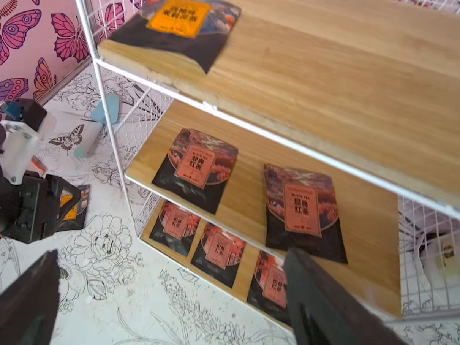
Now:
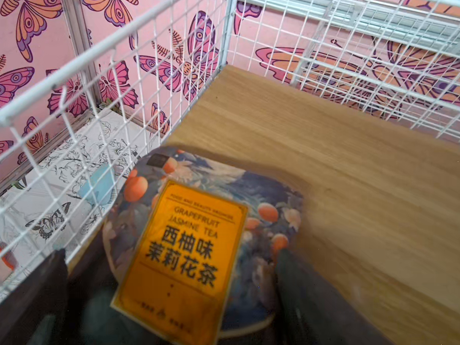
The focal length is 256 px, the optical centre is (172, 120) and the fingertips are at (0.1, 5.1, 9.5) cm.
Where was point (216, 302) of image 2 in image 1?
[197, 25]
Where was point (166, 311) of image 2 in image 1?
[173, 27]
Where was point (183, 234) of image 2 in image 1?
[181, 8]
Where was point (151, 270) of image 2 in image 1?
[165, 18]
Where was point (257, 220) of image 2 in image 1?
[217, 8]
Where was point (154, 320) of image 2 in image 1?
[167, 30]
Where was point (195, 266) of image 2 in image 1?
[187, 16]
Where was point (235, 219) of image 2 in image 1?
[206, 5]
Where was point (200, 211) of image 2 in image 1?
[189, 3]
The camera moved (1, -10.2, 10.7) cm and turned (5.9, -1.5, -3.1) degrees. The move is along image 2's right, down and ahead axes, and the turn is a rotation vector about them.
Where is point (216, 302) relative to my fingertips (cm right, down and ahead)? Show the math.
In image 1: (197, 25)
Lens distortion: small, but non-square pixels can throw off triangulation
Depth by eye: about 8.5 cm
Right of the camera: about 1.5 cm
Down from the camera: about 5.6 cm
Offset = (right, down, depth) - fingertips = (1.5, 5.6, 8.5) - (0.1, 5.1, 9.5) = (1.4, 0.5, -1.0) cm
Between the fingers? yes
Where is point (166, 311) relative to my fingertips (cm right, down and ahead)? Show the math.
In image 1: (173, 27)
Lens distortion: small, but non-square pixels can throw off triangulation
Depth by eye: about 8.3 cm
Right of the camera: about -0.2 cm
Down from the camera: about 5.8 cm
Offset = (right, down, depth) - fingertips = (-0.2, 5.8, 8.3) - (0.1, 5.1, 9.5) = (-0.3, 0.7, -1.2) cm
Between the fingers? yes
